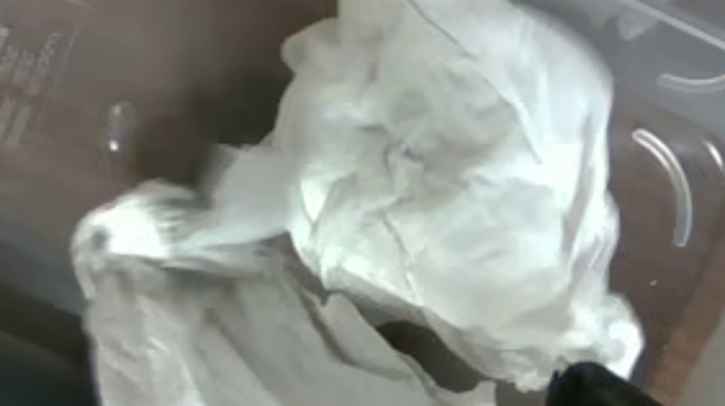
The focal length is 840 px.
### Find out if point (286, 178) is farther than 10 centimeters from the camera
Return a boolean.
True

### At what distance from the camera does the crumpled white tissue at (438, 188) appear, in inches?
The camera sees the crumpled white tissue at (438, 188) at a depth of 6.6 inches.

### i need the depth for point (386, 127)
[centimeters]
The distance between the lens and point (386, 127) is 17.1 centimeters.

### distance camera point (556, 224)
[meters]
The range from the camera to point (556, 224) is 0.169 meters.

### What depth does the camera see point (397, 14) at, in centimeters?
Looking through the camera, point (397, 14) is about 16.5 centimeters away.

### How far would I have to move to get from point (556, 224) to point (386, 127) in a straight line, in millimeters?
Between point (556, 224) and point (386, 127), the distance is 38 millimeters.

